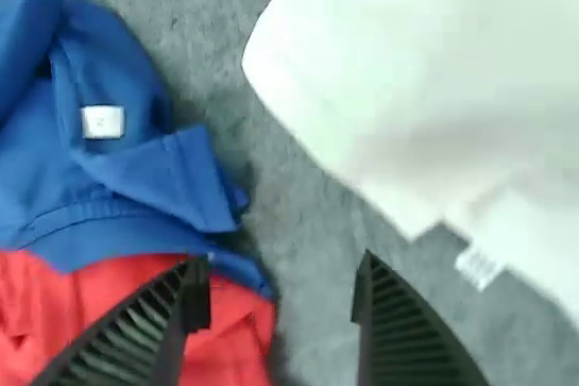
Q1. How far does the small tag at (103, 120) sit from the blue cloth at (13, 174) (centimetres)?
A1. 4.3

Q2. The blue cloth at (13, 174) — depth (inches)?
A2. 7.8

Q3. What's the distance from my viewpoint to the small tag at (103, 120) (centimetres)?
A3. 20.3

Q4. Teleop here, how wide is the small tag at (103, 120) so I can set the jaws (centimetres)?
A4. 1.7

